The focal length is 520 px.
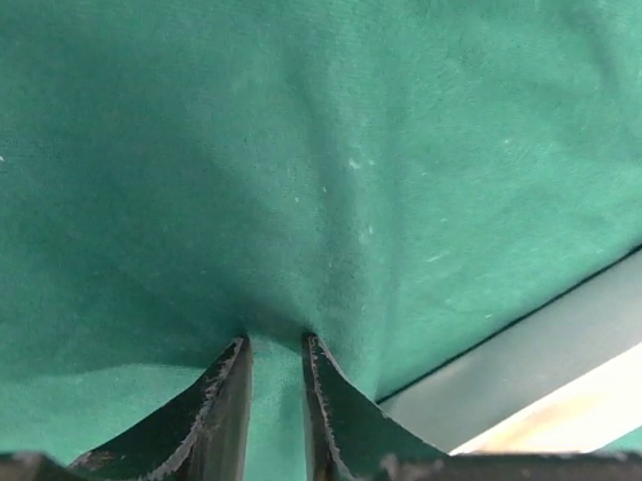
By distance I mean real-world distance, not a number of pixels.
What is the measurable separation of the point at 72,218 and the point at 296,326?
65 mm

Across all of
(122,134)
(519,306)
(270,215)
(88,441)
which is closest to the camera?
(122,134)

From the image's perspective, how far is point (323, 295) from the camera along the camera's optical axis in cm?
13.7

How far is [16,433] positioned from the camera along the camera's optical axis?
13.3 centimetres

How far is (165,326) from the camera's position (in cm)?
12.8

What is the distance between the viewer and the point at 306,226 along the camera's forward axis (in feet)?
0.40

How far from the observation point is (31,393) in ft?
0.41

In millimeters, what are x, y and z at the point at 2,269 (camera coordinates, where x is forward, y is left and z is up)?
(104, 65, -6)

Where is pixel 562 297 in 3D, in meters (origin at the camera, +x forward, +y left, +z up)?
(0.179, -0.082, -0.019)

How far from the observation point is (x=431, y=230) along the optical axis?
0.14 m

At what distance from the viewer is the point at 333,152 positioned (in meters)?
0.11

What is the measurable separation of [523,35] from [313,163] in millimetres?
52

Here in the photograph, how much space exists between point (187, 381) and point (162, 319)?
26 mm

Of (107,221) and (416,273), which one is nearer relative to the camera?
(107,221)

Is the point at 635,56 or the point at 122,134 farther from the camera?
the point at 635,56

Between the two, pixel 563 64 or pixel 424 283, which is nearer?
pixel 563 64

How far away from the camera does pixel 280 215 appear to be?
0.384ft

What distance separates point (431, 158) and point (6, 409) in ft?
0.40

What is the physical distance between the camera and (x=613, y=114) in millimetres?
133

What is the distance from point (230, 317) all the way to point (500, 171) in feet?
0.26

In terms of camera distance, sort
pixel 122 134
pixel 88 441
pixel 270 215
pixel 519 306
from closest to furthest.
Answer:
pixel 122 134
pixel 270 215
pixel 88 441
pixel 519 306

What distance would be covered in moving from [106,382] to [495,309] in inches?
4.76

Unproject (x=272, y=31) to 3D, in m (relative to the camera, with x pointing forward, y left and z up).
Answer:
(0.093, 0.009, 0.037)
